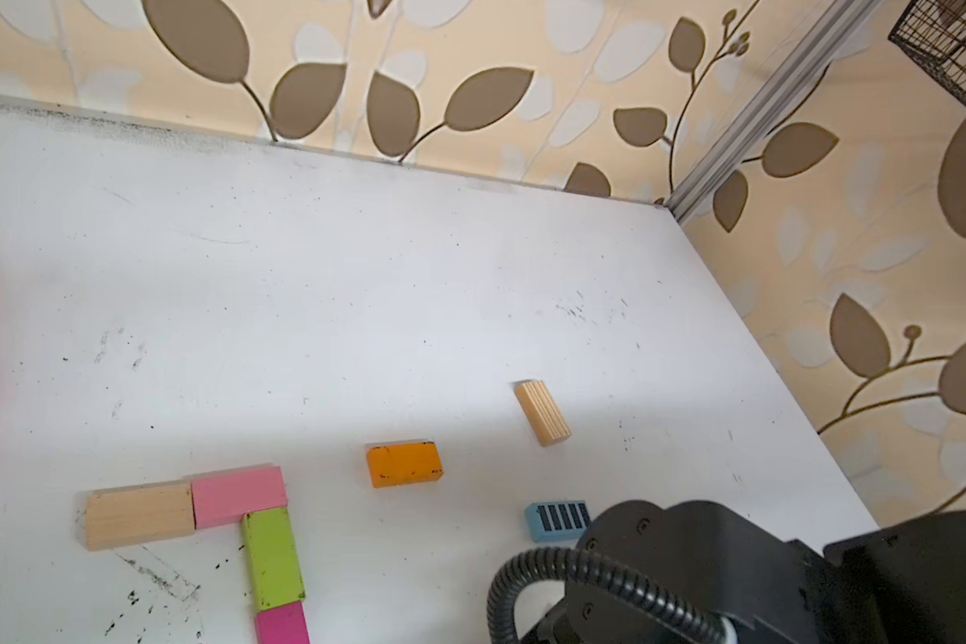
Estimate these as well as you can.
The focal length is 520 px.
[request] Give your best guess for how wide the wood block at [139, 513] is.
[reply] 0.033 m
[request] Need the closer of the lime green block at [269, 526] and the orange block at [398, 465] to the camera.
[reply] the lime green block
